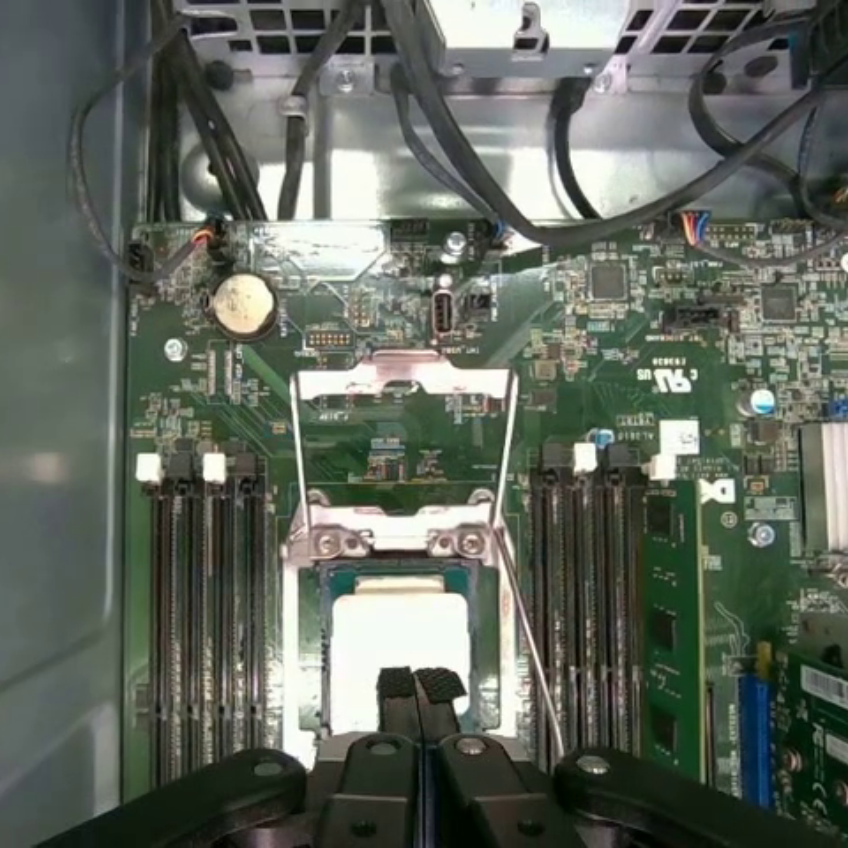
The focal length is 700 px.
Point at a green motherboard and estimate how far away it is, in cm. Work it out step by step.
Position in the image: (661, 371)
Edge pixels: (125, 526), (809, 534)
Span in the image = sqrt((809 - 125)^2 + (534 - 526)^2) = 684 px
Actual span: about 22.7 cm
Distance from the camera = focal length * actual span / span in the image = 700 * 22.7 / 684 = 23.2 cm
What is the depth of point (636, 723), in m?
0.223
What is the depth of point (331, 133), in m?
0.255
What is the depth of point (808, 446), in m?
0.229
